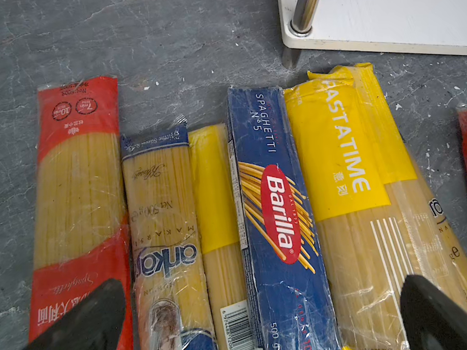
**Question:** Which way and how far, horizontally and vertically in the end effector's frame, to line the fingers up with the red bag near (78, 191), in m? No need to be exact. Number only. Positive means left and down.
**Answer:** (0.17, 0.08)

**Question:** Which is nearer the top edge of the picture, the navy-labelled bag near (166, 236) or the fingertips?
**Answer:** the navy-labelled bag near (166, 236)

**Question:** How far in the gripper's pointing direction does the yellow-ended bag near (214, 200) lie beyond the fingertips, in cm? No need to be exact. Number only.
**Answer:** 17

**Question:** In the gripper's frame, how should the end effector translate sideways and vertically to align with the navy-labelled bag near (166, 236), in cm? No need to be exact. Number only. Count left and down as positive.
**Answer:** (9, 11)

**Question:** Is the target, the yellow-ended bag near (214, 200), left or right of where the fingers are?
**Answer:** left

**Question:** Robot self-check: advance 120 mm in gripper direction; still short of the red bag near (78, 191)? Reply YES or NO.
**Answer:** YES

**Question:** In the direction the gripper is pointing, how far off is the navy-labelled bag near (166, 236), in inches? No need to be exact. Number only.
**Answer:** 5

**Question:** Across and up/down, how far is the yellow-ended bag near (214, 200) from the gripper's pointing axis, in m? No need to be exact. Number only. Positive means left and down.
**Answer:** (0.05, 0.10)

